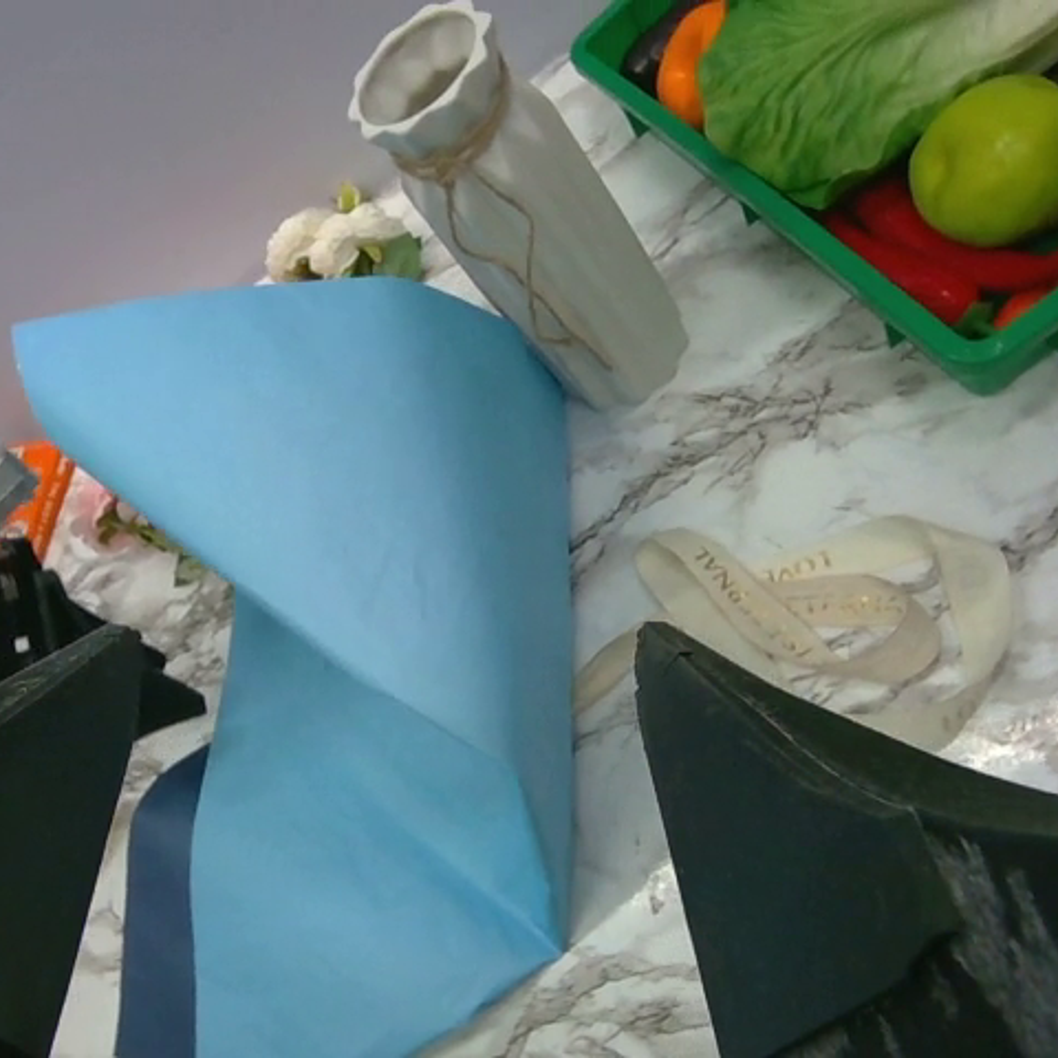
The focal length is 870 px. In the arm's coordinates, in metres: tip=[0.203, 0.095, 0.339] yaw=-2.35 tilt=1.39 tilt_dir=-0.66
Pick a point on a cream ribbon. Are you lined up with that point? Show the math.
Cream ribbon: at (757, 616)
Spot straight below the gripper: (810, 853)
Error right in the picture ≈ 0.000 m
Error up in the picture ≈ 0.114 m
Picture right, in the arm's axes = (cos(yaw), sin(yaw)) = (cos(-2.35), sin(-2.35)) = (-0.703, -0.711)
Picture up, in the arm's axes = (-sin(yaw), cos(yaw)) = (0.711, -0.703)
Move = error right × picture right + error up × picture up = 0.000 × (-0.703, -0.711) + 0.114 × (0.711, -0.703) = (0.081, -0.080) m
Target = tip + move = (0.203, 0.095) + (0.081, -0.080) = (0.284, 0.015) m
Distance to move = √(0.081² + (-0.080)²) = 0.114 m
Lined up (within 0.02 m)? 0.114 ≥ 0.02, so no
